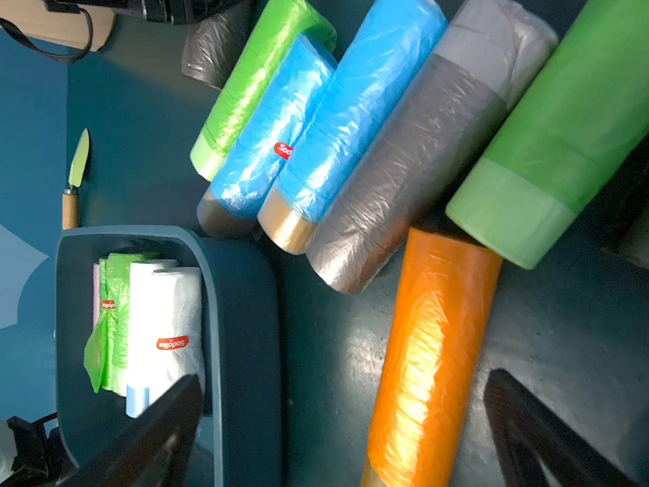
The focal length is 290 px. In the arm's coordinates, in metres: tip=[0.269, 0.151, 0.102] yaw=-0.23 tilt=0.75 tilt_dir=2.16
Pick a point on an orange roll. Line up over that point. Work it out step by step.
Orange roll: at (449, 269)
Where the gripper would land: (405, 347)
Offset right in the image ≈ 0.020 m
Offset up in the image ≈ 0.037 m
Image right, in the arm's axes = (cos(yaw), sin(yaw)) = (cos(-0.23), sin(-0.23)) = (0.974, -0.228)
Image up, in the arm's axes = (-sin(yaw), cos(yaw)) = (0.228, 0.974)
Move = offset right * image right + offset up * image up = 0.020 * (0.974, -0.228) + 0.037 * (0.228, 0.974) = (0.028, 0.031) m
Target = tip + move = (0.269, 0.151) + (0.028, 0.031) = (0.297, 0.182) m
Distance to move = sqrt(0.028^2 + 0.031^2) = 0.042 m
Lined up already (within 0.02 m)? 0.042 >= 0.02, so no
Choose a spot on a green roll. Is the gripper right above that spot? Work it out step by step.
Green roll: at (644, 35)
Where the gripper would land: (405, 347)
Offset right in the image ≈ 0.082 m
Offset up in the image ≈ 0.112 m
Image right, in the arm's axes = (cos(yaw), sin(yaw)) = (cos(-0.23), sin(-0.23)) = (0.974, -0.228)
Image up, in the arm's axes = (-sin(yaw), cos(yaw)) = (0.228, 0.974)
Move = offset right * image right + offset up * image up = 0.082 * (0.974, -0.228) + 0.112 * (0.228, 0.974) = (0.105, 0.090) m
Target = tip + move = (0.269, 0.151) + (0.105, 0.090) = (0.374, 0.241) m
Distance to move = sqrt(0.105^2 + 0.090^2) = 0.138 m
Lined up (within 0.02 m)? 0.138 >= 0.02, so no
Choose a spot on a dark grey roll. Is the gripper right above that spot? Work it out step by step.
Dark grey roll: at (218, 35)
Where the gripper would land: (405, 347)
Offset right in the image ≈ -0.154 m
Offset up in the image ≈ 0.201 m
Image right, in the arm's axes = (cos(yaw), sin(yaw)) = (cos(-0.23), sin(-0.23)) = (0.974, -0.228)
Image up, in the arm's axes = (-sin(yaw), cos(yaw)) = (0.228, 0.974)
Move = offset right * image right + offset up * image up = -0.154 * (0.974, -0.228) + 0.201 * (0.228, 0.974) = (-0.104, 0.231) m
Target = tip + move = (0.269, 0.151) + (-0.104, 0.231) = (0.165, 0.382) m
Distance to move = sqrt((-0.104)^2 + 0.231^2) = 0.253 m
Lined up (within 0.02 m)? 0.253 >= 0.02, so no
